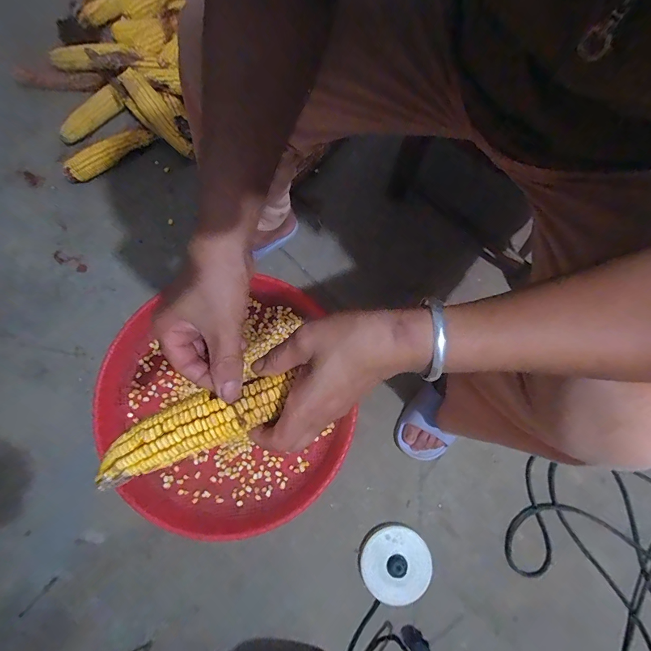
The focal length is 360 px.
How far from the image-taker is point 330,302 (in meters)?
0.77

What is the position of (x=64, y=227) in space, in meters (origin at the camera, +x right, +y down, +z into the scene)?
(-0.568, -0.213, 0.772)

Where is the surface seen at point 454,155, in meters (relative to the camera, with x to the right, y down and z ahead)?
(0.274, -0.361, 0.757)

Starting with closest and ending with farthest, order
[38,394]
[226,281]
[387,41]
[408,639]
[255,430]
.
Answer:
[226,281] < [255,430] < [387,41] < [408,639] < [38,394]

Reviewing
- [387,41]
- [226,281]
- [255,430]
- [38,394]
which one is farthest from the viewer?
[38,394]

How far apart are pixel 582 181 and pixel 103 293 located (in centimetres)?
81.6

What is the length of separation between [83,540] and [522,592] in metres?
0.80

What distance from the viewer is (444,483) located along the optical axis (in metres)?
0.68

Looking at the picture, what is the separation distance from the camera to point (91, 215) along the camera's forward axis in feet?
2.57

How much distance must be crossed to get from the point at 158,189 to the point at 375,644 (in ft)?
3.26

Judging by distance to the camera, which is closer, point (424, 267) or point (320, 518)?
point (320, 518)

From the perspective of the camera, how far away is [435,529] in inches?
26.07

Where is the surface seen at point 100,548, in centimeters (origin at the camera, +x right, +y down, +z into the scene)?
(-40.5, 40.1, 63.9)

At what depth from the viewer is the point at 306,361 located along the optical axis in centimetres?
26.6

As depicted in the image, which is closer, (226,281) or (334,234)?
(226,281)

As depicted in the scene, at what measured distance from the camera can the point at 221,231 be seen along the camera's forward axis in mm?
260

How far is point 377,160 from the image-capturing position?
779 mm

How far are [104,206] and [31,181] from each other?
0.537 ft

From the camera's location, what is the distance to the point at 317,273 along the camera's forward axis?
773mm

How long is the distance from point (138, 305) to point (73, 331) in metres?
0.13

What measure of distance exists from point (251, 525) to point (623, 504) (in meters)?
0.71

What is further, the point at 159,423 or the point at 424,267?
the point at 424,267

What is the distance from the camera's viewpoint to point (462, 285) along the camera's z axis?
30.44 inches
